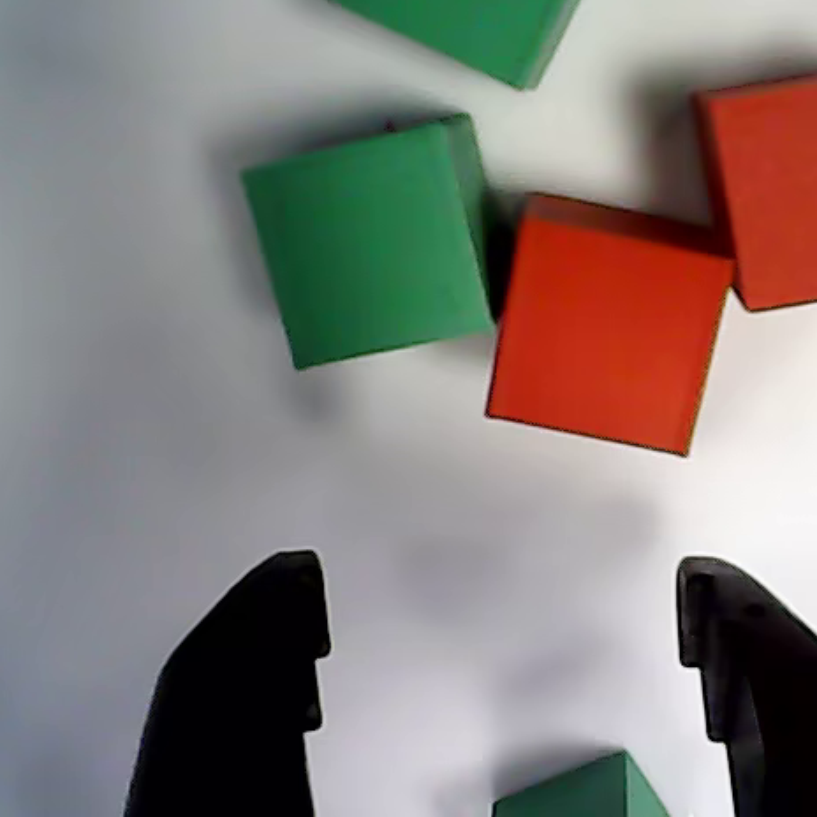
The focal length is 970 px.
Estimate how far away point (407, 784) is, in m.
0.13
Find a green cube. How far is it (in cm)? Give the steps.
Position in the image: (370, 226)
Edges: (355, 143), (407, 346)
Apparent size = sqrt((407 - 355)^2 + (346 - 143)^2) = 210 px
Physical size: about 2.1 cm
Distance from the camera = focal length * physical size / apparent size = 970 * 2.1 / 210 = 9.7 cm
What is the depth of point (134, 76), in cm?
10.1
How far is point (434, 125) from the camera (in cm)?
8.8
